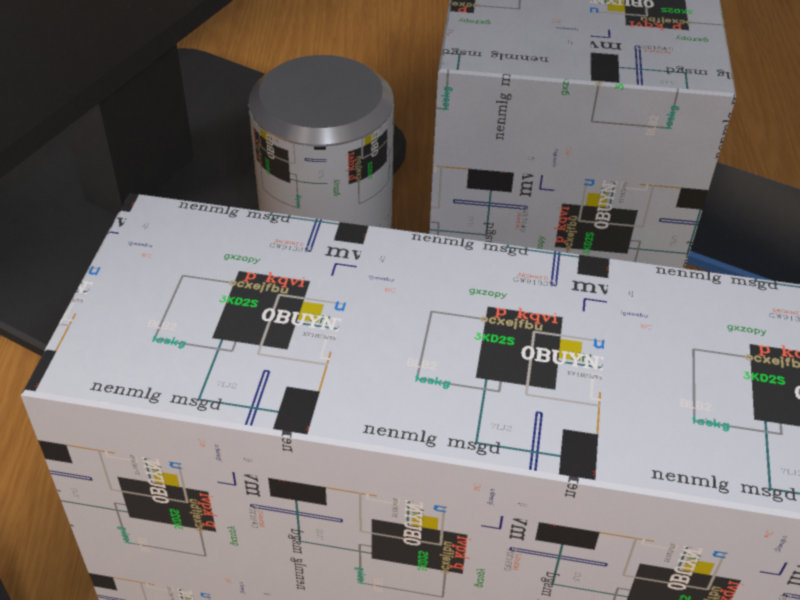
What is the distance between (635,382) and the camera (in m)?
0.208

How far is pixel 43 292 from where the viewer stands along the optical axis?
48.8cm

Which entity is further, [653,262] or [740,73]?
[740,73]

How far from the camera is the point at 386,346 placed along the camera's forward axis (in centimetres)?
21.3

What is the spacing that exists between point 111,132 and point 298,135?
5.90 inches

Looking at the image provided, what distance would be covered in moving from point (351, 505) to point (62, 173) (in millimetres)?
386

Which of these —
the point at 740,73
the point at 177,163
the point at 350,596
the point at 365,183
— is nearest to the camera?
the point at 350,596

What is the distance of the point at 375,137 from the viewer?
0.384 meters

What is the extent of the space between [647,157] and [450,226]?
72 mm

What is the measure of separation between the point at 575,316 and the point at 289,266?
61 mm

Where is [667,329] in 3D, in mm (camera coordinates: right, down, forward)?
(54, 6, 217)

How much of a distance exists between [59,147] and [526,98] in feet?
1.033

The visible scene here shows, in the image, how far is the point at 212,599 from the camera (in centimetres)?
25.1

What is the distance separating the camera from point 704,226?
1.739 feet

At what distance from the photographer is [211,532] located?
22.8cm

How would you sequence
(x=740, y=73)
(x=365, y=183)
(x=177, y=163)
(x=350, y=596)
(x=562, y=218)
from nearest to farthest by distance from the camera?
(x=350, y=596) → (x=562, y=218) → (x=365, y=183) → (x=177, y=163) → (x=740, y=73)

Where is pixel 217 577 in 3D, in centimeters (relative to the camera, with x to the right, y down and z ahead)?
(-4.1, 6.3, 24.3)

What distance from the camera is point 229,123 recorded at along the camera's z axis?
1.892 feet

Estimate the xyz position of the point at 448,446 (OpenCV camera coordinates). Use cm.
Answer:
(0.9, 2.7, 19.6)

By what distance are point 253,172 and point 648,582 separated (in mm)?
379

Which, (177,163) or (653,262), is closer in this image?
(653,262)

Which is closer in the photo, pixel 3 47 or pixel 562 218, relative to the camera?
pixel 562 218

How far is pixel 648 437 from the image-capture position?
0.652 feet
